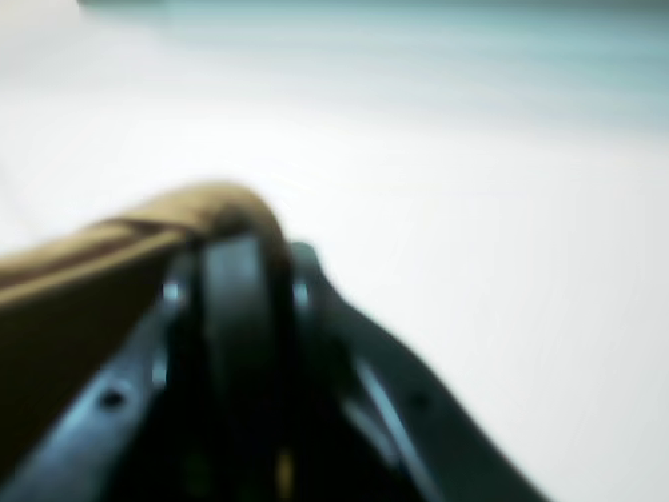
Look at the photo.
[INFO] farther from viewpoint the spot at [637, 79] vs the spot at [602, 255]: spot at [637, 79]
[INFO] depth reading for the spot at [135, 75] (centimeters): 58.1
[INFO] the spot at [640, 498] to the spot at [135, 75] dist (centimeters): 46.2
